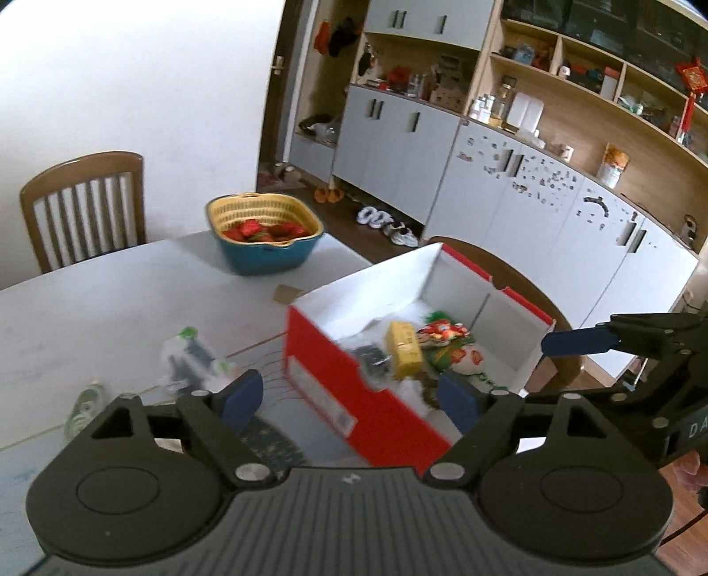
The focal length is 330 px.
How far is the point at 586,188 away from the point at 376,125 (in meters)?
1.534

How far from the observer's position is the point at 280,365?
389mm

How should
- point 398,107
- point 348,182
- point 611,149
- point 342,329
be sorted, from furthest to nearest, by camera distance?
1. point 348,182
2. point 398,107
3. point 611,149
4. point 342,329

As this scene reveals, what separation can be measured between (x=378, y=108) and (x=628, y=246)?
1913 mm

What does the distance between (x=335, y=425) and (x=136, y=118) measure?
1.146 meters

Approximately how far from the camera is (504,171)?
171.3 centimetres

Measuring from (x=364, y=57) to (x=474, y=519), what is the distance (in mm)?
2845

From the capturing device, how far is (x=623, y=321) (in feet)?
0.583

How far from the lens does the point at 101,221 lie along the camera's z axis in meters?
0.907

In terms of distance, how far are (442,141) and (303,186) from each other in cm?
139.3

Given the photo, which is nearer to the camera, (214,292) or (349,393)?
(349,393)

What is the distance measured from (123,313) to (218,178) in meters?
1.014

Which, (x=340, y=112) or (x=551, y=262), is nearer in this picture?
(x=551, y=262)

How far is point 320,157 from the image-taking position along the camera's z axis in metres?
2.766

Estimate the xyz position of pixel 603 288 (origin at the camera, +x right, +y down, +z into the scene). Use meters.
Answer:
(1.430, -0.041, 1.480)

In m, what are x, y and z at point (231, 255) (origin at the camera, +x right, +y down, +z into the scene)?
(-0.171, -0.058, 0.452)

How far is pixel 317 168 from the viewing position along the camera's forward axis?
9.307 ft

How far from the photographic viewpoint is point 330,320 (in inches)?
15.10

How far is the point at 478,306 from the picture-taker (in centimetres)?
47.7

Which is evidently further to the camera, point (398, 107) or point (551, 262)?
point (398, 107)

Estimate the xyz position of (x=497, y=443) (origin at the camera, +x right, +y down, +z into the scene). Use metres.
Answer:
(0.034, 0.035, 0.067)

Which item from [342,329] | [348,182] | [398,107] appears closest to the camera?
[342,329]

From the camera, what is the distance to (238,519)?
4.5 cm
